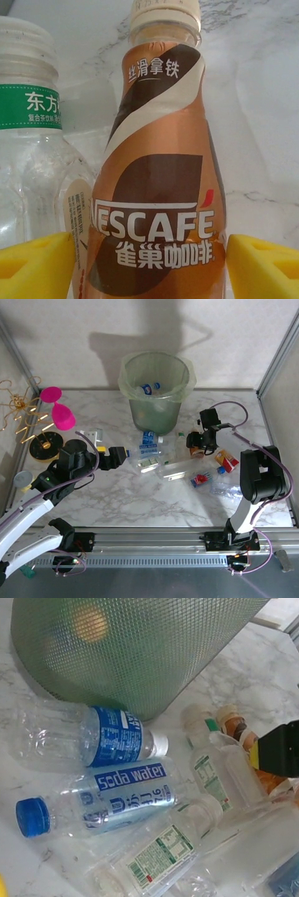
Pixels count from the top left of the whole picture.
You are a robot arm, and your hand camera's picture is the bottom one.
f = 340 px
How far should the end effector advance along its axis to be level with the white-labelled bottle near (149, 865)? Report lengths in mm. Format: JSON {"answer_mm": 150}
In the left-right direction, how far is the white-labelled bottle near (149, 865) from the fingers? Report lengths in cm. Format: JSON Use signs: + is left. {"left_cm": 1.7}
